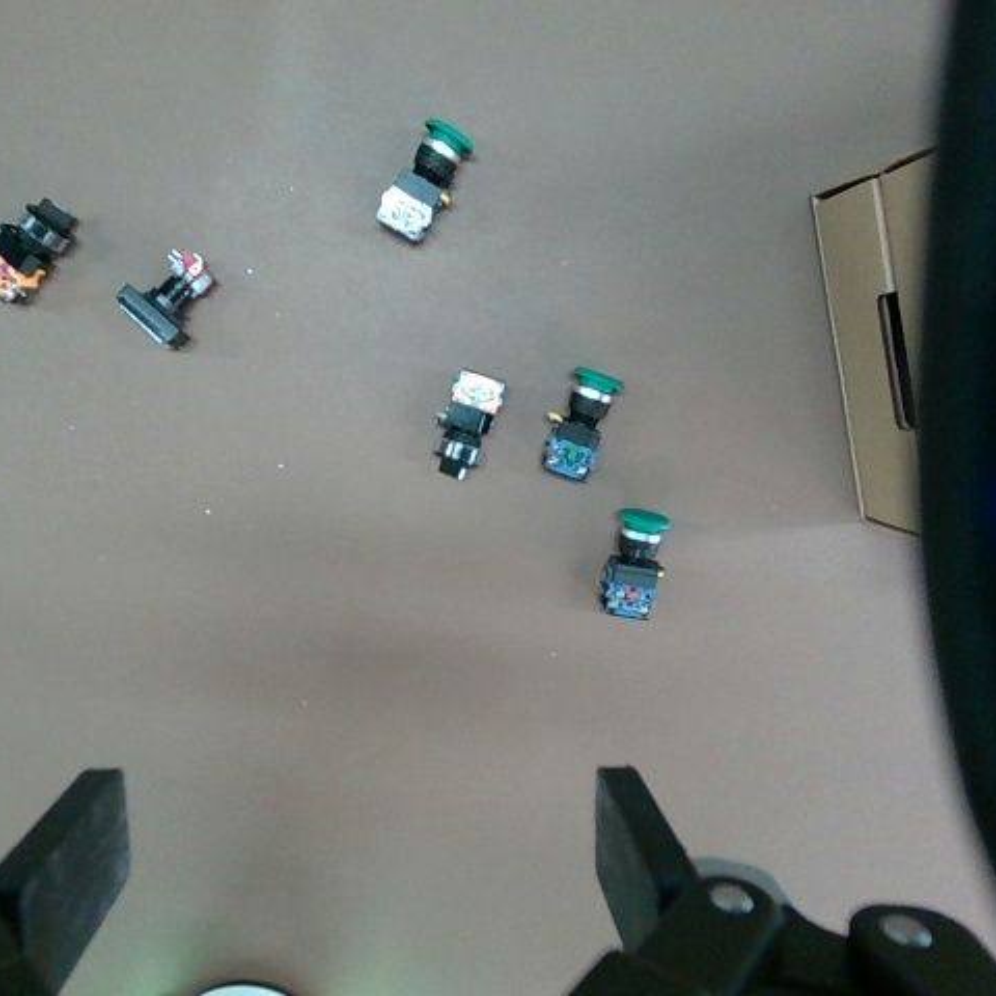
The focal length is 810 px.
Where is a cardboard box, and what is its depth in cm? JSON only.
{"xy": [872, 216], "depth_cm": 50.8}
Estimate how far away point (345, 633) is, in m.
0.63
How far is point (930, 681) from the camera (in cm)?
62.5
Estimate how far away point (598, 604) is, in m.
0.62
